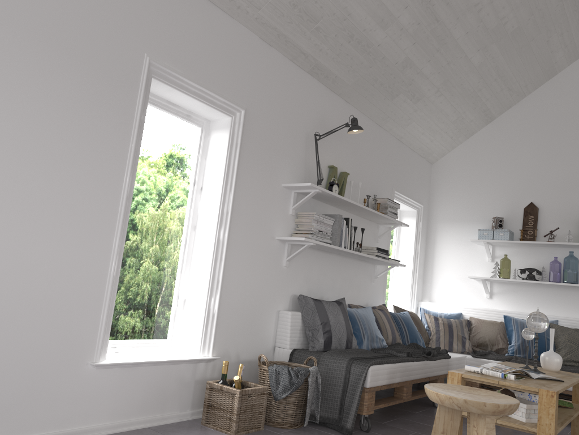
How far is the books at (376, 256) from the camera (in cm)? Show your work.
Endpoints: (366, 253), (388, 258)
True span: about 21.2 cm
Apparent span = sqrt((388 - 366)^2 + (258 - 253)^2) = 23 px
Focal length: about 500 px
Distance = focal length * true span / apparent span = 500 * 21.2 / 23 = 460.9 cm
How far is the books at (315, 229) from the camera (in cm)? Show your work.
Endpoints: (296, 226), (331, 229)
True span: about 28.6 cm
Apparent span = sqrt((331 - 296)^2 + (229 - 226)^2) = 35 px
Distance = focal length * true span / apparent span = 500 * 28.6 / 35 = 408.6 cm
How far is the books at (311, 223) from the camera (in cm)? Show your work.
Endpoints: (294, 220), (332, 225)
True span: about 30.8 cm
Apparent span = sqrt((332 - 294)^2 + (225 - 220)^2) = 38 px
Distance = focal length * true span / apparent span = 500 * 30.8 / 38 = 405.3 cm
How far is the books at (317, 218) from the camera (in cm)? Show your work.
Endpoints: (297, 214), (334, 221)
True span: about 30.4 cm
Apparent span = sqrt((334 - 297)^2 + (221 - 214)^2) = 38 px
Distance = focal length * true span / apparent span = 500 * 30.4 / 38 = 400.0 cm
